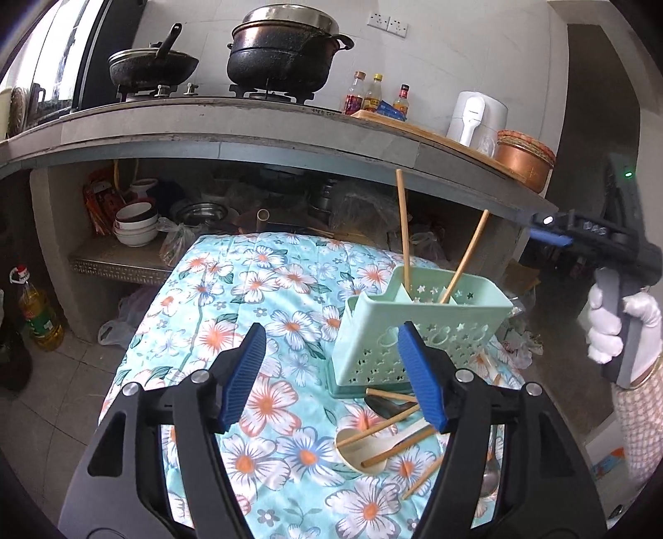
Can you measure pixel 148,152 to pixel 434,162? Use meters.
0.584 m

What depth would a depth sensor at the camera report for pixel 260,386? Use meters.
0.225 m

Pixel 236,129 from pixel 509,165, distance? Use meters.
0.721 m

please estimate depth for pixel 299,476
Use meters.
0.161 m

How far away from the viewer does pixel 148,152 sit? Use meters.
0.379 m

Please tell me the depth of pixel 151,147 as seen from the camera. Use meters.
0.372 m

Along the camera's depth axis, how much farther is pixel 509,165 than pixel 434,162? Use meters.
0.128 m

